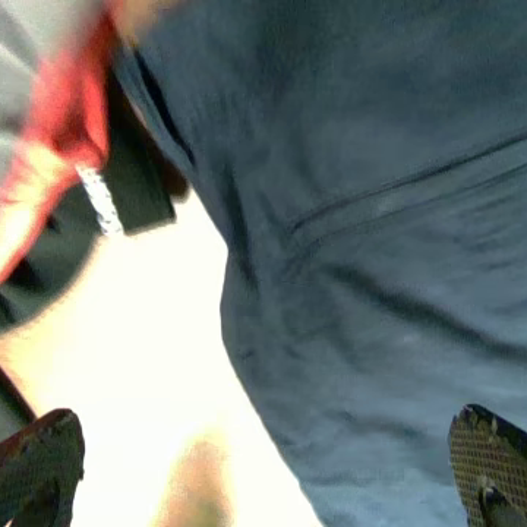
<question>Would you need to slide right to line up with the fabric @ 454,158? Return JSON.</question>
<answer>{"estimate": true}</answer>
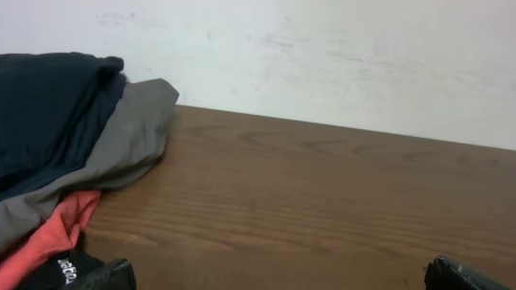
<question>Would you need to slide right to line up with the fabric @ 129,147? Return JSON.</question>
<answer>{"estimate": false}</answer>
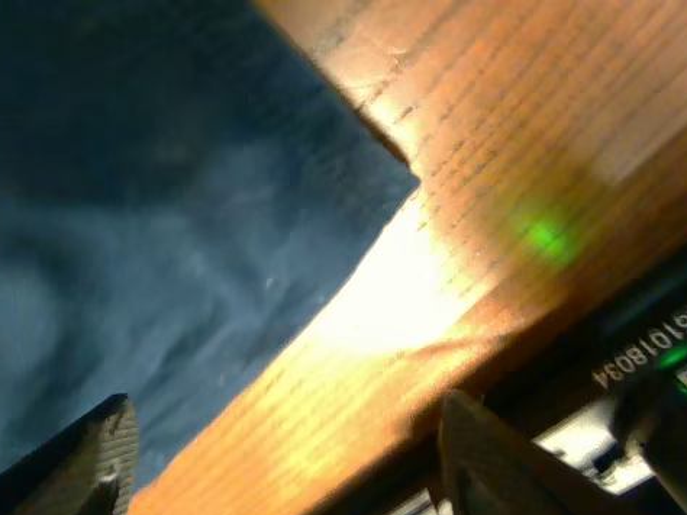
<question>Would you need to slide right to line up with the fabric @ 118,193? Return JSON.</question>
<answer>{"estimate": false}</answer>
